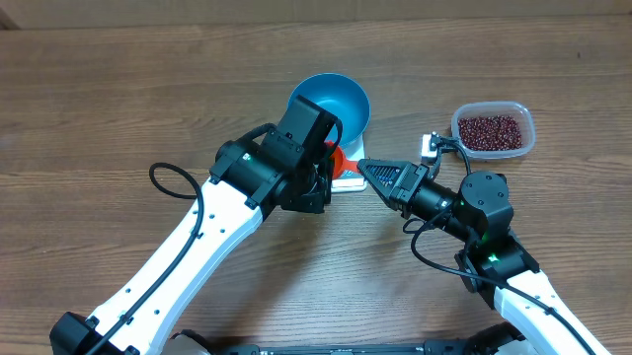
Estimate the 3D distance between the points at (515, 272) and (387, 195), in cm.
19.7
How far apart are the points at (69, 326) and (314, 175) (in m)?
0.329
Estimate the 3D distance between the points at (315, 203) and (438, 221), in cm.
17.6
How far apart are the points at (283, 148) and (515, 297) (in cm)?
32.9
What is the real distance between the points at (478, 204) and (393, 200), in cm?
12.1
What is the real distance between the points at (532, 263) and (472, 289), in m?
0.081
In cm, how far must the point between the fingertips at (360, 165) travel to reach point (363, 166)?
0.7
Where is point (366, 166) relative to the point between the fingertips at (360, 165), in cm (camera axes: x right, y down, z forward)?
0.8, 0.2, -0.8
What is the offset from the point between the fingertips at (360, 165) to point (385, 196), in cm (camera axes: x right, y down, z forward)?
3.2, 4.7, -4.5
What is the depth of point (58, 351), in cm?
39.9
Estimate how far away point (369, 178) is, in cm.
68.7
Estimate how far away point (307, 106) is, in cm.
51.2
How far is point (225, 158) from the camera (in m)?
0.469
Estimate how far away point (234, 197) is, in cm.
45.1
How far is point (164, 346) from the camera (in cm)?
55.6
